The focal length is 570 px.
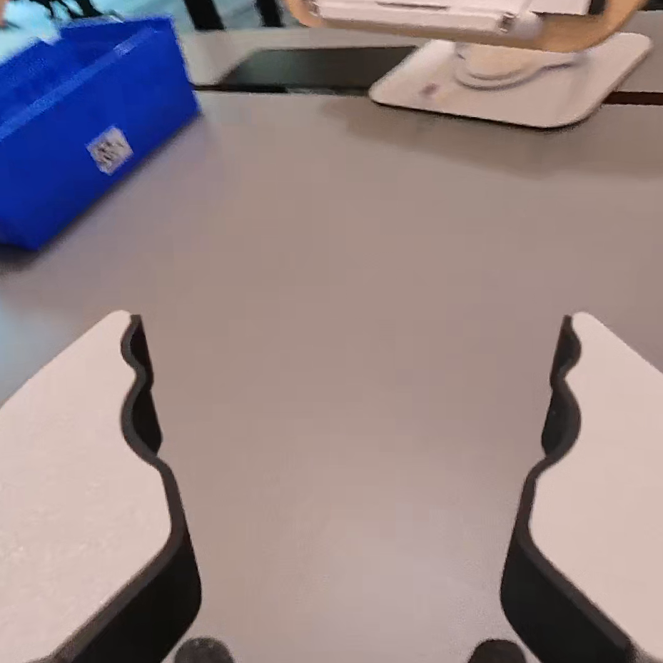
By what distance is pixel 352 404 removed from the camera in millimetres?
330

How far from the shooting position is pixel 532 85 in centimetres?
51.2

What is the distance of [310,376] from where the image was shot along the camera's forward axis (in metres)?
0.355

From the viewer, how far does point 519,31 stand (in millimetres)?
377

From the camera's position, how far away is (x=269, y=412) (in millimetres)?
344

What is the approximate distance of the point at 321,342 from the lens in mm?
371

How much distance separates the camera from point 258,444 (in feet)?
1.082

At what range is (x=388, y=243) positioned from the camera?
1.385ft

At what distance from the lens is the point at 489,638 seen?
0.747ft
